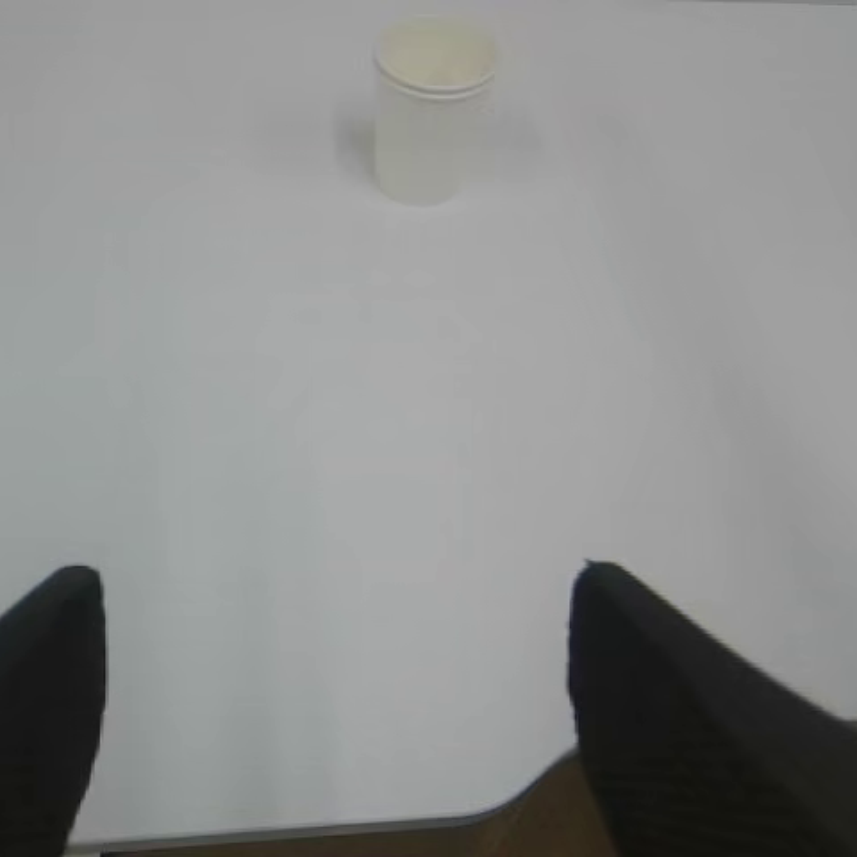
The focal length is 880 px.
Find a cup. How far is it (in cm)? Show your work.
Position in the image: (436, 61)
Edges: (377, 110), (479, 110)
Apparent span = 479 - 377 = 102 px
Actual span ≈ 5.8 cm
Distance from the camera = focal length × actual span / apparent span = 880 × 5.8 / 102 = 50.0 cm
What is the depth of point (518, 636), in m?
0.37
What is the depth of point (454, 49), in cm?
52.1
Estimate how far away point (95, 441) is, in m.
0.43
